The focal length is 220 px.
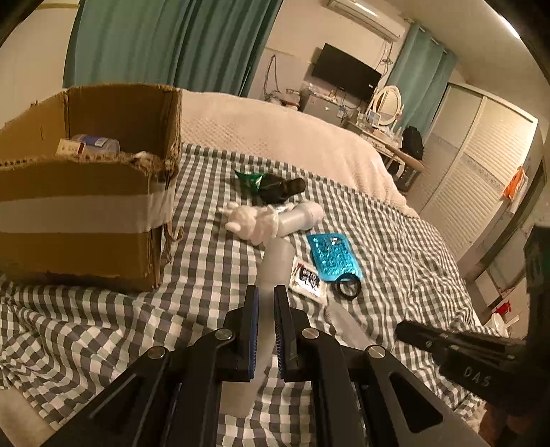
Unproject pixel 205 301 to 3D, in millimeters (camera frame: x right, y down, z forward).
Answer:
(-63, 71, 182)

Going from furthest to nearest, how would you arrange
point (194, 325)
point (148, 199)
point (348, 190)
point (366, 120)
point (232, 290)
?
point (366, 120) > point (348, 190) > point (232, 290) > point (194, 325) > point (148, 199)

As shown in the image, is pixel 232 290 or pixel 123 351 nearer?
pixel 123 351

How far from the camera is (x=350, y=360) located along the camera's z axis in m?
0.061

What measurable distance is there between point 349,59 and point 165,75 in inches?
74.15

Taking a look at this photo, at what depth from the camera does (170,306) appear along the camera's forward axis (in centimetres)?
16.6

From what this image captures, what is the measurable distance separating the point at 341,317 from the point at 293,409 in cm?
12.5

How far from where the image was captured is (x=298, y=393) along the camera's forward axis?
5.92 inches

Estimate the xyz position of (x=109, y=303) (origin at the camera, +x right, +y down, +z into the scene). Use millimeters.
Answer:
(-137, 64, 133)

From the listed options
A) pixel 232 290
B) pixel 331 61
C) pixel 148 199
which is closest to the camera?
pixel 148 199

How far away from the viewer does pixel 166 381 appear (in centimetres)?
4.5

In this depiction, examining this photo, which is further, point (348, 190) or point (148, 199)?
point (348, 190)

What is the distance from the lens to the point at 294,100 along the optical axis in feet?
5.831

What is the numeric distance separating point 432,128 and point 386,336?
9.726 feet

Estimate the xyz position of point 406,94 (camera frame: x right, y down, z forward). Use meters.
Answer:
(1.554, -1.529, 1.872)

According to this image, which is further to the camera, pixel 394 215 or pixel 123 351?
pixel 394 215

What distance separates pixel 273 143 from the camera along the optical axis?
481 millimetres

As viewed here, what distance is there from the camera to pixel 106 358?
10.5 cm

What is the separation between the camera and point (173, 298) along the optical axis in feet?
0.573

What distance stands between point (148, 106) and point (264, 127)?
292mm

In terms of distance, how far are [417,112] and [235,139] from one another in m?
2.678

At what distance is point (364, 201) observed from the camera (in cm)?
46.1

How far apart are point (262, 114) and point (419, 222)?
508 mm
